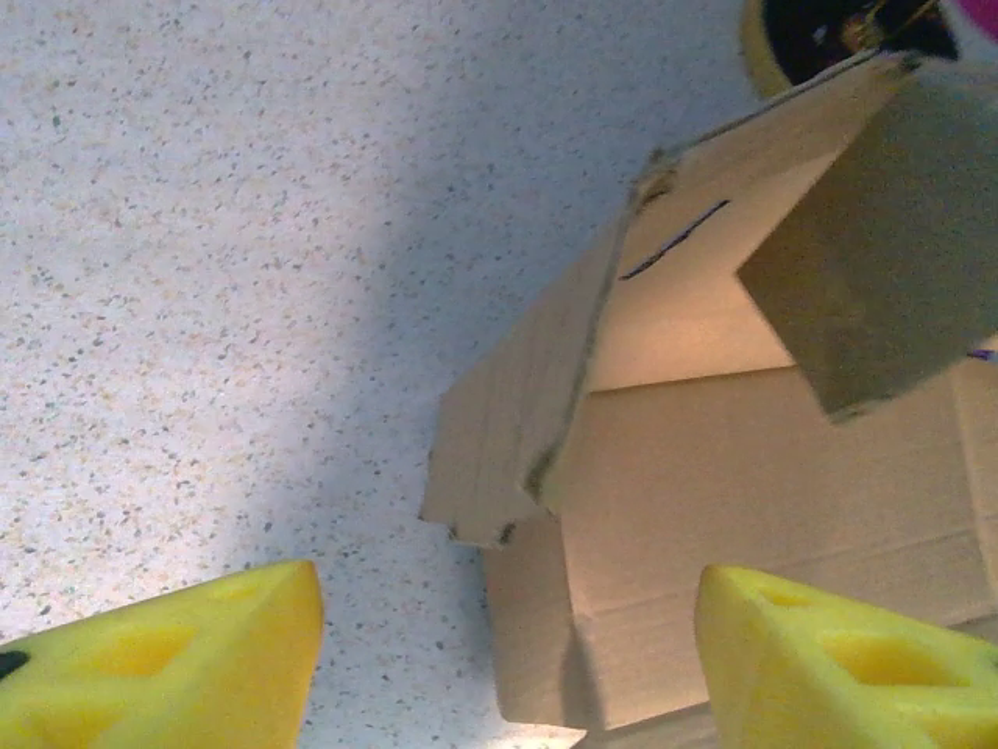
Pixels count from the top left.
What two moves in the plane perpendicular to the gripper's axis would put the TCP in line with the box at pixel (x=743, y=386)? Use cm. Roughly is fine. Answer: right by 13 cm; down by 9 cm
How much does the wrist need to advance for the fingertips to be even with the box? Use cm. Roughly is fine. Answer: 24 cm
